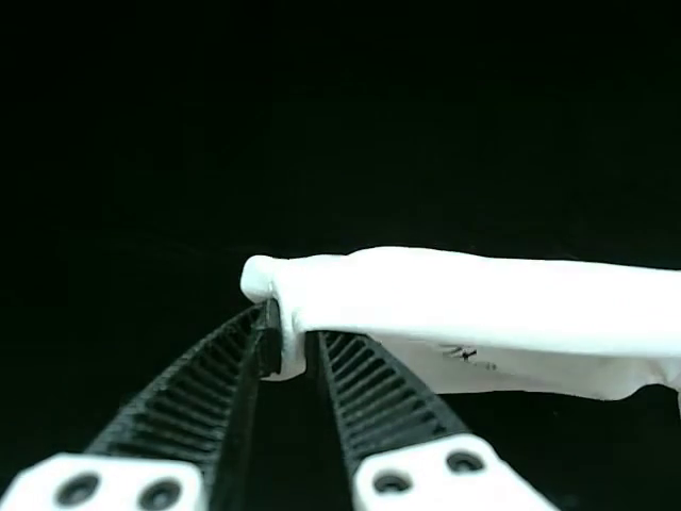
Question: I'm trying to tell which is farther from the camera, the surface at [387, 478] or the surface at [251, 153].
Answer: surface at [251, 153]

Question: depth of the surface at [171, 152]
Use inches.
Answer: 11.0

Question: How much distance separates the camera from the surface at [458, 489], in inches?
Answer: 2.8

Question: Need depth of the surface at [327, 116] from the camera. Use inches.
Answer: 11.1

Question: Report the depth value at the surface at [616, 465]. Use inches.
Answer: 11.1

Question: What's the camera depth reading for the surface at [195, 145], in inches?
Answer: 11.0

